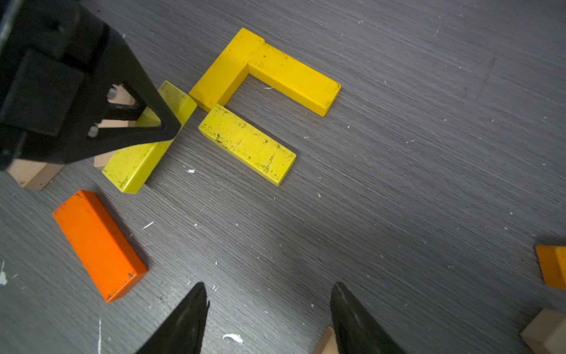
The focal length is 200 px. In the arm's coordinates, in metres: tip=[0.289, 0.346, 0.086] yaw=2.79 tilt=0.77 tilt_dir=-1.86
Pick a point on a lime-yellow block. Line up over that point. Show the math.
Lime-yellow block: pixel (266, 156)
Going straight down, the gripper lands at: (280, 272)
Gap right in the image ≈ -0.012 m
Gap up in the image ≈ 0.088 m
Image right, in the arm's axes = (cos(yaw), sin(yaw)) = (cos(2.79), sin(2.79)) = (-0.939, 0.344)
Image up, in the arm's axes = (-sin(yaw), cos(yaw)) = (-0.344, -0.939)
Move = gap right × image right + gap up × image up = -0.012 × (-0.939, 0.344) + 0.088 × (-0.344, -0.939) = (-0.019, -0.087) m
Goal = tip + move = (0.289, 0.346) + (-0.019, -0.087) = (0.270, 0.259) m
Length of the move = √((-0.019)² + (-0.087)²) = 0.089 m
Lined up to begin with (within 0.02 m)? 0.089 ≥ 0.02, so no
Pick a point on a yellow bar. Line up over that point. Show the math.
Yellow bar: pixel (281, 71)
Going straight down, the gripper lands at: (280, 272)
Gap right in the image ≈ 0.002 m
Gap up in the image ≈ 0.172 m
Image right, in the arm's axes = (cos(yaw), sin(yaw)) = (cos(2.79), sin(2.79)) = (-0.939, 0.344)
Image up, in the arm's axes = (-sin(yaw), cos(yaw)) = (-0.344, -0.939)
Move = gap right × image right + gap up × image up = 0.002 × (-0.939, 0.344) + 0.172 × (-0.344, -0.939) = (-0.061, -0.161) m
Goal = tip + move = (0.289, 0.346) + (-0.061, -0.161) = (0.228, 0.185) m
Length of the move = √((-0.061)² + (-0.161)²) = 0.172 m
Lined up to begin with (within 0.02 m)? 0.172 ≥ 0.02, so no
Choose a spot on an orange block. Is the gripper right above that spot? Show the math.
Orange block: pixel (115, 267)
Going straight down, the gripper lands at: (280, 272)
Gap right in the image ≈ -0.128 m
Gap up in the image ≈ 0.003 m
Image right, in the arm's axes = (cos(yaw), sin(yaw)) = (cos(2.79), sin(2.79)) = (-0.939, 0.344)
Image up, in the arm's axes = (-sin(yaw), cos(yaw)) = (-0.344, -0.939)
Move = gap right × image right + gap up × image up = -0.128 × (-0.939, 0.344) + 0.003 × (-0.344, -0.939) = (0.119, -0.047) m
Goal = tip + move = (0.289, 0.346) + (0.119, -0.047) = (0.408, 0.299) m
Length of the move = √(0.119² + (-0.047)²) = 0.128 m
Lined up (within 0.02 m)? 0.128 ≥ 0.02, so no
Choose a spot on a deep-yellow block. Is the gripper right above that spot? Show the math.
Deep-yellow block: pixel (227, 73)
Going straight down, the gripper lands at: (280, 272)
Gap right in the image ≈ -0.053 m
Gap up in the image ≈ 0.172 m
Image right, in the arm's axes = (cos(yaw), sin(yaw)) = (cos(2.79), sin(2.79)) = (-0.939, 0.344)
Image up, in the arm's axes = (-sin(yaw), cos(yaw)) = (-0.344, -0.939)
Move = gap right × image right + gap up × image up = -0.053 × (-0.939, 0.344) + 0.172 × (-0.344, -0.939) = (-0.009, -0.180) m
Goal = tip + move = (0.289, 0.346) + (-0.009, -0.180) = (0.280, 0.166) m
Length of the move = √((-0.009)² + (-0.180)²) = 0.180 m
Lined up (within 0.02 m)? 0.180 ≥ 0.02, so no
